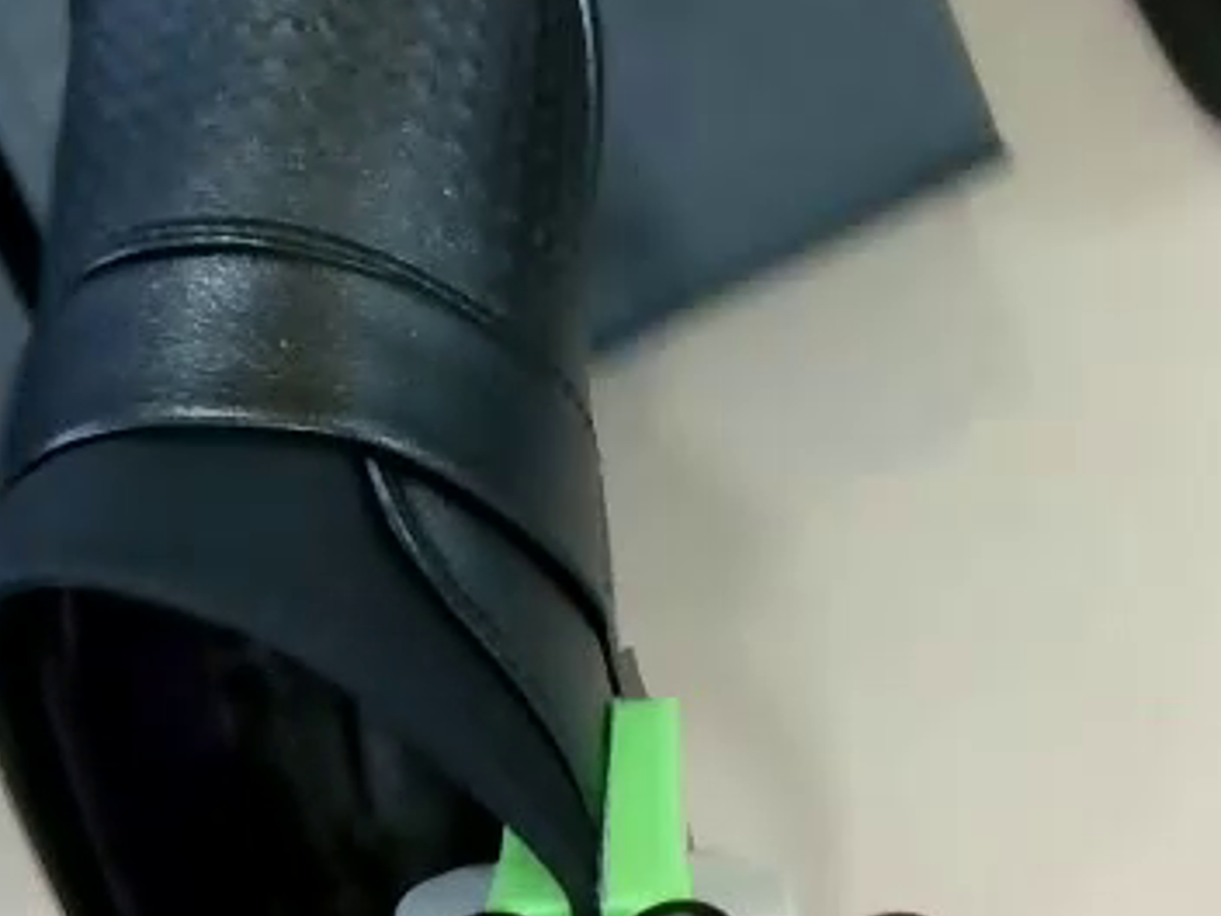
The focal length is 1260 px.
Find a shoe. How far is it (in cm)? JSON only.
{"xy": [293, 601], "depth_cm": 11.6}
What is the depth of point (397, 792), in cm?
16.0
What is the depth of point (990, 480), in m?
0.36
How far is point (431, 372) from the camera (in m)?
0.13
